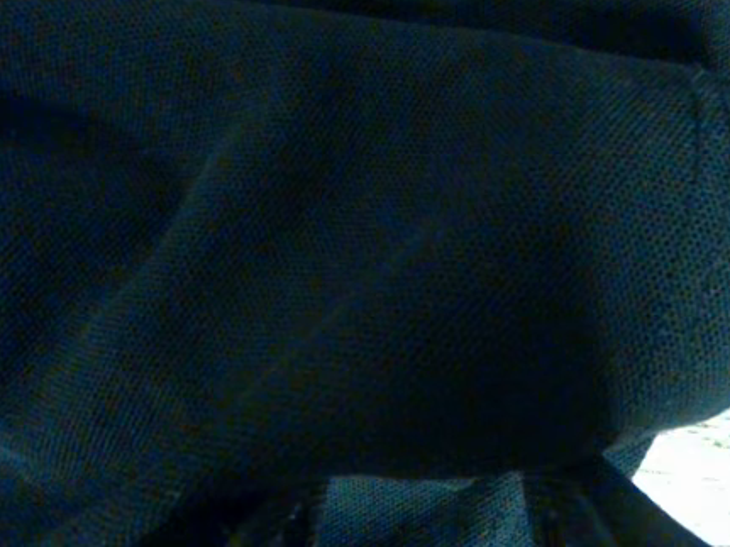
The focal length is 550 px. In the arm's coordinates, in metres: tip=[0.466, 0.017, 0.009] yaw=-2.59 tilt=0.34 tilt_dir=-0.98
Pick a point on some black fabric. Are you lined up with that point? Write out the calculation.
Black fabric: at (359, 205)
Where the gripper would land: (425, 415)
Offset right in the picture ~ -0.010 m
Offset up in the picture ~ 0.040 m
Picture right, in the arm's axes = (cos(yaw), sin(yaw)) = (cos(-2.59), sin(-2.59)) = (-0.852, -0.524)
Picture up, in the arm's axes = (-sin(yaw), cos(yaw)) = (0.524, -0.852)
Move = offset right * picture right + offset up * picture up = -0.010 * (-0.852, -0.524) + 0.040 * (0.524, -0.852) = (0.029, -0.029) m
Target = tip + move = (0.466, 0.017) + (0.029, -0.029) = (0.495, -0.012) m
Distance to move = sqrt(0.029**2 + (-0.029)**2) = 0.041 m
Lined up (within 0.02 m)? 0.041 >= 0.02, so no
